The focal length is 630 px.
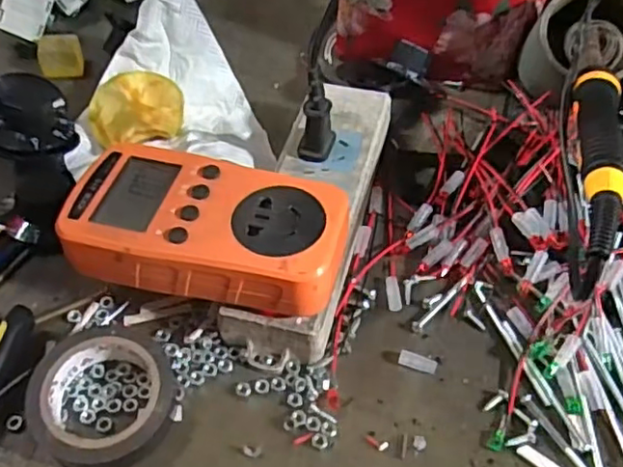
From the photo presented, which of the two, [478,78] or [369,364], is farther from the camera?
[478,78]

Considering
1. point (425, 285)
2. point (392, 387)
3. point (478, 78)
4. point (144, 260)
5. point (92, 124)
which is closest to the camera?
point (144, 260)

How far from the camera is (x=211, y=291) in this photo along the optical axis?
0.282m

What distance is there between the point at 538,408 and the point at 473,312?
0.190 ft

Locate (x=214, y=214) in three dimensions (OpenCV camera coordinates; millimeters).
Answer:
(-44, -9, 285)

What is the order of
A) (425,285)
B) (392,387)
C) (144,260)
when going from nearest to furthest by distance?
1. (144,260)
2. (392,387)
3. (425,285)

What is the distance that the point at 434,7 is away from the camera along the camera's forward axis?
0.417 metres

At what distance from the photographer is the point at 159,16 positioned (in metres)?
0.411

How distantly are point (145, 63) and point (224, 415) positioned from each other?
0.247 meters

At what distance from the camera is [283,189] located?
0.295 meters

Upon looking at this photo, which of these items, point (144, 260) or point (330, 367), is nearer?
point (144, 260)

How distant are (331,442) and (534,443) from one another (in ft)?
0.310

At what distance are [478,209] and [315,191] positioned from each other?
0.113 meters

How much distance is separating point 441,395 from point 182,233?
0.146 m

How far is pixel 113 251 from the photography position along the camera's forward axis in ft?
0.901

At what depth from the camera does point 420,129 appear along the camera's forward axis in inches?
16.71

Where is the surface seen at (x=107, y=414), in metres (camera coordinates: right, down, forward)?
(-0.095, 0.084, 0.290)

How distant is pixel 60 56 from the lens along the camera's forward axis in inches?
17.30

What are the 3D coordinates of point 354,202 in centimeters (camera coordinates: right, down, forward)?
(2.3, -1.7, 33.7)

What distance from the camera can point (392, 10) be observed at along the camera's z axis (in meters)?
0.427

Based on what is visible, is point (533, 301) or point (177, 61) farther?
point (177, 61)

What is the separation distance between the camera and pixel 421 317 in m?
0.330

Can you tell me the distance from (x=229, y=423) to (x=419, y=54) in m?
0.273
